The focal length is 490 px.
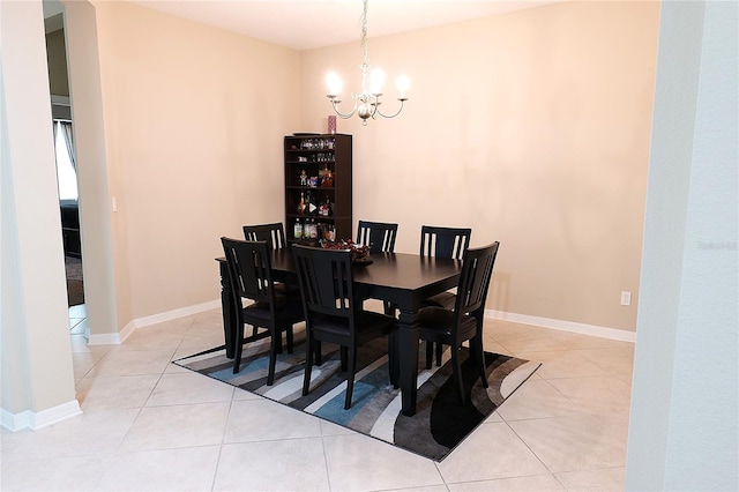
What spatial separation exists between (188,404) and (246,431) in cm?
51

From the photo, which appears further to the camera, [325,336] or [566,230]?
[566,230]

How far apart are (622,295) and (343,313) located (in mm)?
2589

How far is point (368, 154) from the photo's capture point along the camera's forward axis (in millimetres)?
5336

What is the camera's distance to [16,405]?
255cm

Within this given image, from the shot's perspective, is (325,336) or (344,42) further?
(344,42)

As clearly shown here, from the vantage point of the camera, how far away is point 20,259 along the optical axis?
8.01ft

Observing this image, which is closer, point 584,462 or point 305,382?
point 584,462

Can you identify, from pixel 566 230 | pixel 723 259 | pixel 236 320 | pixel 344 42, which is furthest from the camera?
pixel 344 42

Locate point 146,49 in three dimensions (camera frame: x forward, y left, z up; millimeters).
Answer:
(4266, 1961, 1728)

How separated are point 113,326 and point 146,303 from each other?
0.51 m

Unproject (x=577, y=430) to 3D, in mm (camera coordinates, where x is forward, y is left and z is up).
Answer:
(2598, -1114, -985)

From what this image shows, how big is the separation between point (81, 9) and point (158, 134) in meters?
1.11

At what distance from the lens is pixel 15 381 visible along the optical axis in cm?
254

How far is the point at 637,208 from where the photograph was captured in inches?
153

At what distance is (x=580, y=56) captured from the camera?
13.2ft

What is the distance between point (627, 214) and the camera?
394cm

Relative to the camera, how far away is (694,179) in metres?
0.80

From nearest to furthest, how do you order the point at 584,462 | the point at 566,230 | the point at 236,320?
the point at 584,462 → the point at 236,320 → the point at 566,230

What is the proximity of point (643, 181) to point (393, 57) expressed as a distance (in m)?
2.67

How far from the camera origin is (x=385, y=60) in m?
5.07

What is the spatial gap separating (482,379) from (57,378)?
249 centimetres

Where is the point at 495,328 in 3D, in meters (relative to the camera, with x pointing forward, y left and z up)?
(4.41, -1.15, -0.75)
